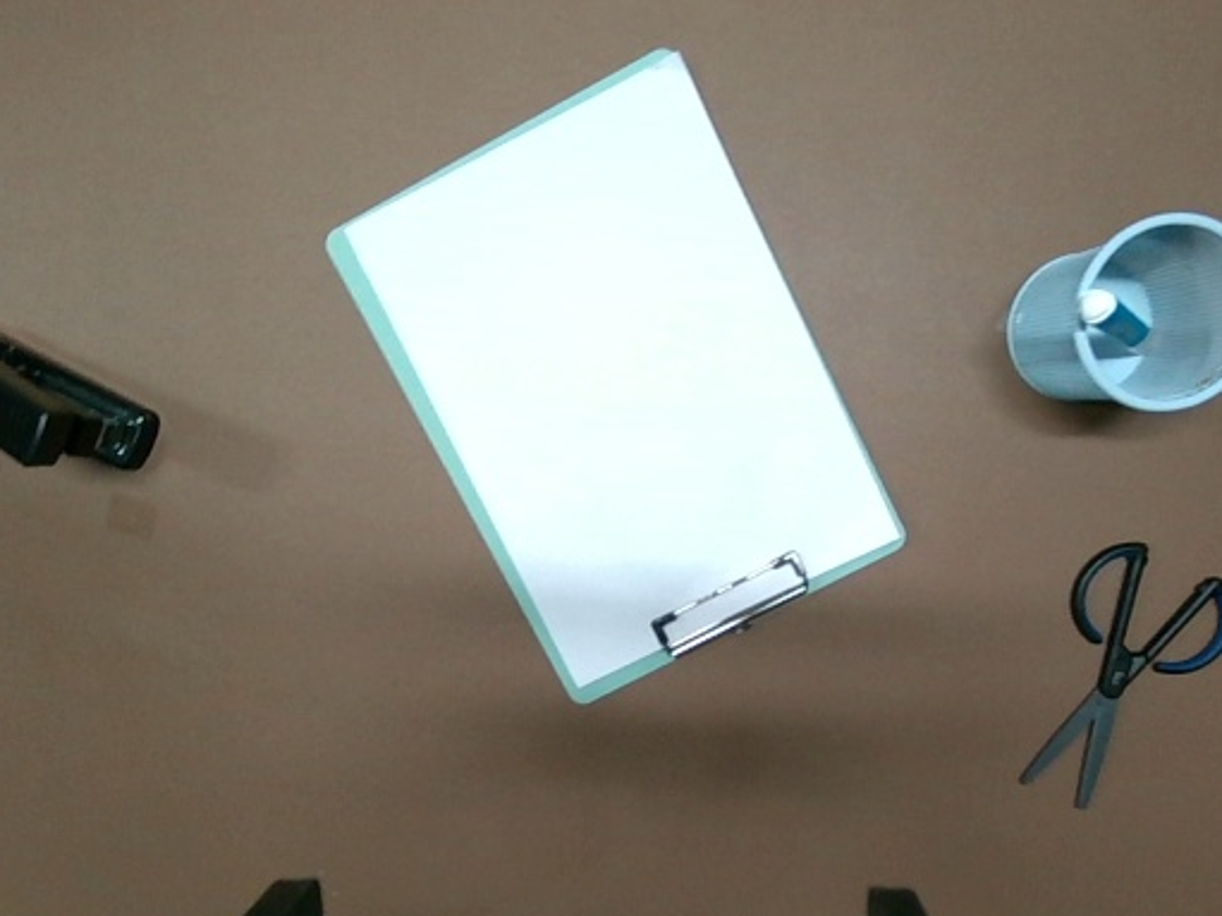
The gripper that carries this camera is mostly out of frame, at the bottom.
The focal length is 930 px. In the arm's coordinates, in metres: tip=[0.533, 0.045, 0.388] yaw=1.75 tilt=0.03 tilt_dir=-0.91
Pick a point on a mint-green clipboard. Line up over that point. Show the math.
Mint-green clipboard: pixel (575, 300)
Going straight down, the gripper lands at: (656, 589)
Error right in the image: about -0.044 m
Error up in the image: about 0.167 m
Image right, in the arm's axes = (cos(yaw), sin(yaw)) = (cos(1.75), sin(1.75)) = (-0.178, 0.984)
Image up, in the arm's axes = (-sin(yaw), cos(yaw)) = (-0.984, -0.178)
Move = error right * image right + error up * image up = -0.044 * (-0.178, 0.984) + 0.167 * (-0.984, -0.178) = (-0.156, -0.073) m
Target = tip + move = (0.533, 0.045) + (-0.156, -0.073) = (0.377, -0.028) m
Length of the move = sqrt((-0.156)^2 + (-0.073)^2) = 0.172 m
Lined up to begin with (within 0.02 m)? 0.172 >= 0.02, so no
